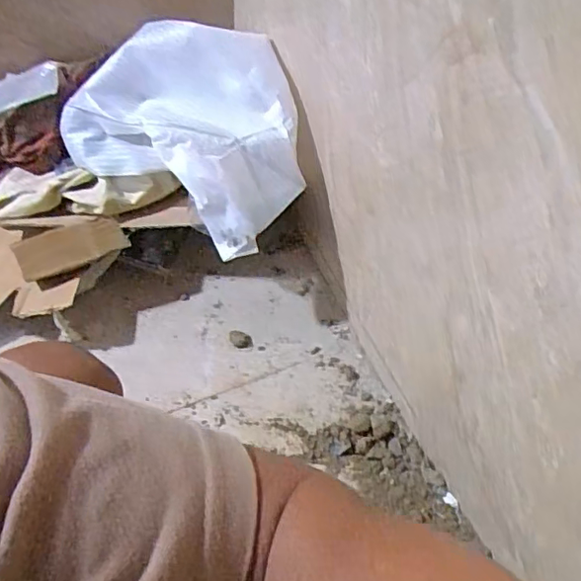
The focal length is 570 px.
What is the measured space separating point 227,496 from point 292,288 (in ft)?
2.44

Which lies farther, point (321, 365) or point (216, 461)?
point (321, 365)

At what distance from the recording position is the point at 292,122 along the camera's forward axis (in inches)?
31.35

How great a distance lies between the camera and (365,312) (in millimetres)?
800

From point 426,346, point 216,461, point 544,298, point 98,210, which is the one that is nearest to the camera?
point 216,461

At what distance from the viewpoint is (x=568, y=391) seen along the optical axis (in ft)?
1.57

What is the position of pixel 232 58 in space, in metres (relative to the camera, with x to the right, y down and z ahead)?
(-0.078, -0.314, 0.775)

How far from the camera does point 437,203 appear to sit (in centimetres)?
64.7

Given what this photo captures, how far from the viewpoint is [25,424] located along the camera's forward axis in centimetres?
18.7

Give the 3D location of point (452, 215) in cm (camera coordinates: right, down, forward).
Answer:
(18.2, -8.4, 64.4)

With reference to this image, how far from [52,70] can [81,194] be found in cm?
18.6

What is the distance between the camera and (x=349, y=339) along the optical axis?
0.89 meters

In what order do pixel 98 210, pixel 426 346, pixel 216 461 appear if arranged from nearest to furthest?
pixel 216 461
pixel 426 346
pixel 98 210

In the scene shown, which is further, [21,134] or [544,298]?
[21,134]

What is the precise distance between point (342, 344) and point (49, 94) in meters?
0.57

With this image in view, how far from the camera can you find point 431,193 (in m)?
0.64

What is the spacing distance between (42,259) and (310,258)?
41.2 centimetres

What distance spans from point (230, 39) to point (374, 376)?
51.5 cm

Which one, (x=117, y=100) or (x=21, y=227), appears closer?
(x=117, y=100)

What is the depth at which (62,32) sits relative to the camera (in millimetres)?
862

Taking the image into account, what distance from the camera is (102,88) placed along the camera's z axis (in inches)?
31.14

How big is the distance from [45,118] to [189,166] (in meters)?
0.27

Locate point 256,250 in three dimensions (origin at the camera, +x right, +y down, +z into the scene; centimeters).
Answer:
(-4.6, -5.4, 77.1)
